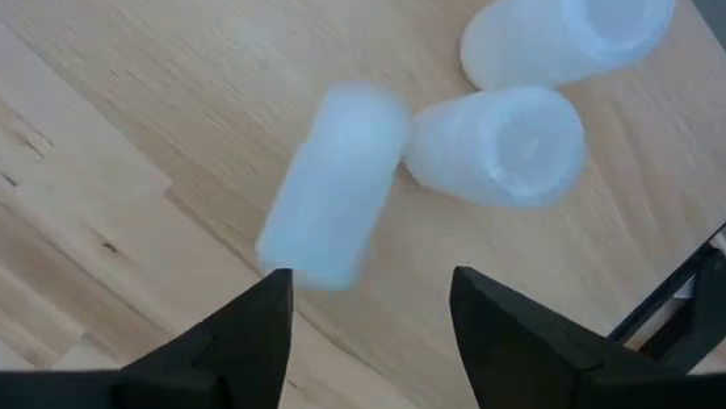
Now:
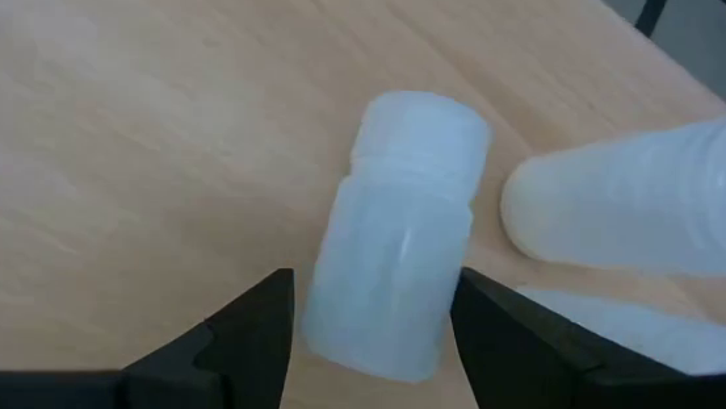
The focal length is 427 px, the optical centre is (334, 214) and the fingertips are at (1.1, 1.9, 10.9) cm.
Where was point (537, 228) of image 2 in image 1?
[476, 61]
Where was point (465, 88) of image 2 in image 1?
out of view
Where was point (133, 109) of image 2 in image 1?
out of view
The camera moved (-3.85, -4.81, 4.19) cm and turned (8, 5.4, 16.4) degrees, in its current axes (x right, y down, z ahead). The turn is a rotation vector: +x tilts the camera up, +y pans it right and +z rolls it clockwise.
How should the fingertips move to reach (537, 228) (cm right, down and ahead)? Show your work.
Match in image 1: (476, 61)
Lens distortion: small
With the camera's turn undone = (476, 61) rotated by (-8, -5.4, -16.4) degrees = (391, 102)
Disparity in x = 391 − 537 = -146 px
Pixels from centre = 391 − 334 = 57 px
Depth = (focal length × move right − pixels from centre × move ahead) ÷ disparity = (427 × (-3.85) − 57 × 4.19) ÷ (-146) = (-1643.95 − 238.83) ÷ (-146) = -1882.78 ÷ (-146) = 12.9 cm
Right of the camera = (x − centre x) × depth ÷ focal length = (537 − 334) × 12.9 ÷ 427 = 6.1 cm
Down from the camera = (y − centre y) × depth ÷ focal length = (228 − 214) × 12.9 ÷ 427 = 0.4 cm
From the fingertips = (right, down, depth) − fingertips = (6.1, 0.4, 12.9) − (1.1, 1.9, 10.9) = (5.0, -1.5, 2.0) cm
Between the fingers? no
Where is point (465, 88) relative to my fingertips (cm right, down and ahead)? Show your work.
Match in image 1: out of view, so can't triangulate
Depth ≈ 12.7 cm
Right of the camera = (x − centre x) × depth ÷ focal length = (465 − 334) × 12.7 ÷ 427 = 3.9 cm
Down from the camera = (y − centre y) × depth ÷ focal length = (88 − 214) × 12.7 ÷ 427 = -3.7 cm
From the fingertips = (right, down, depth) − fingertips = (3.9, -3.7, 12.7) − (1.1, 1.9, 10.9) = (2.8, -5.6, 1.8) cm
Between the fingers? no
